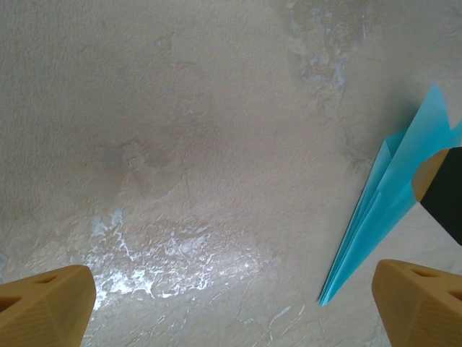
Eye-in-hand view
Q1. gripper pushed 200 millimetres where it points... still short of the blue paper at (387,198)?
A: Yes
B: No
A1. B

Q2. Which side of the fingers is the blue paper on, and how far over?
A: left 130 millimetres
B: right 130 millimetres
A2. B

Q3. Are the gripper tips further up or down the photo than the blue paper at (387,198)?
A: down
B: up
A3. A

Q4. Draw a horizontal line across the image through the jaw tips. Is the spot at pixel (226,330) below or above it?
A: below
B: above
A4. A

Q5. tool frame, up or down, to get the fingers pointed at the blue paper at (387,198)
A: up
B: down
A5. B

